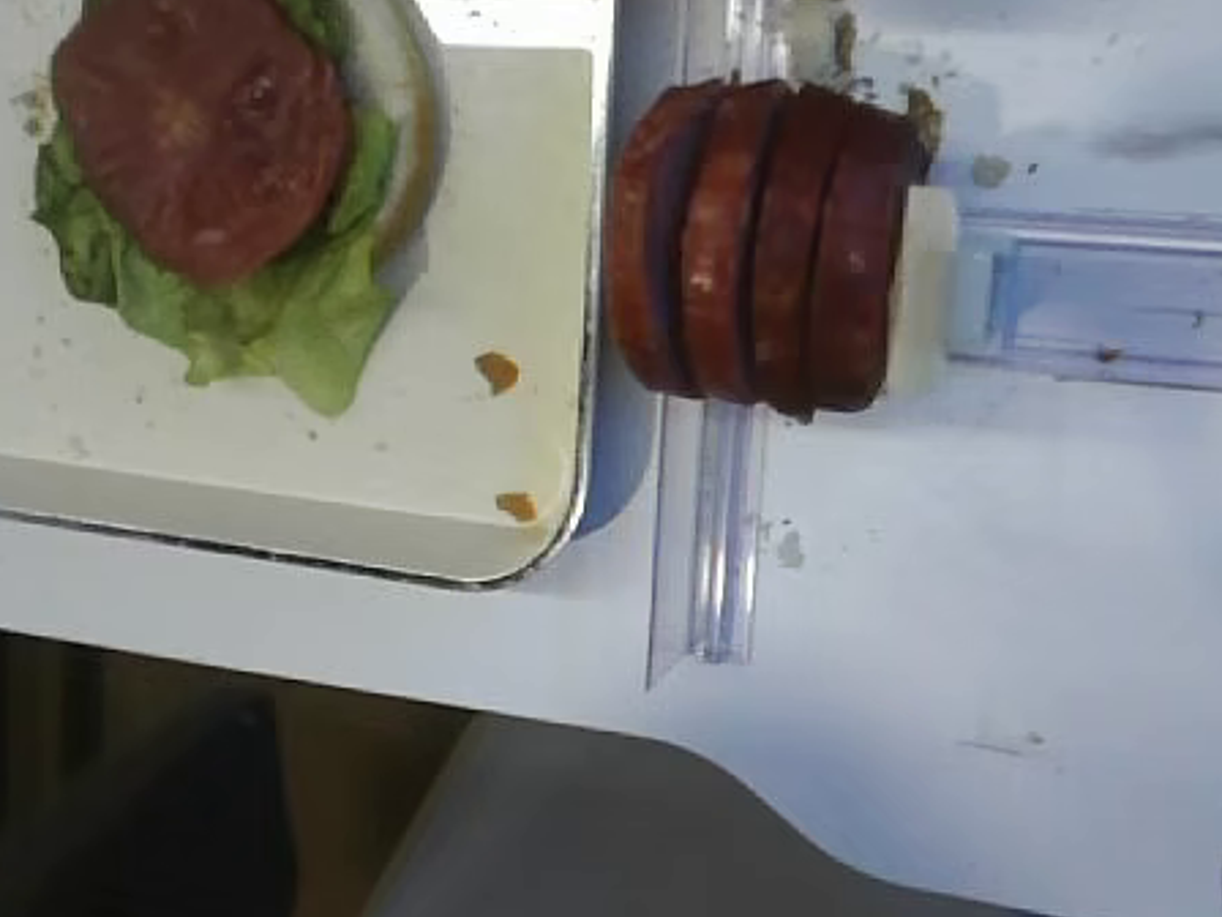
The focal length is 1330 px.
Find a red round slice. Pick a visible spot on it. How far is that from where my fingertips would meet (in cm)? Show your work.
Where the fingertips would meet: at (760, 796), depth ≈ 11.9 cm
Red round slice: at (205, 113), depth ≈ 30.3 cm
Ahead = object depth - fingertip depth = 30.3 - 11.9 = 18.4 cm
Right of the fingertips ≈ -12.6 cm
Down from the fingertips ≈ -10.4 cm
Distance = √(ahead² + right² + down²) = √(18.4² + (-12.6)² + (-10.4)²) = 24.6 cm
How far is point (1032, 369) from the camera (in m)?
0.292
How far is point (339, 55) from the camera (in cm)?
30.7
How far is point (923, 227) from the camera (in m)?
0.241
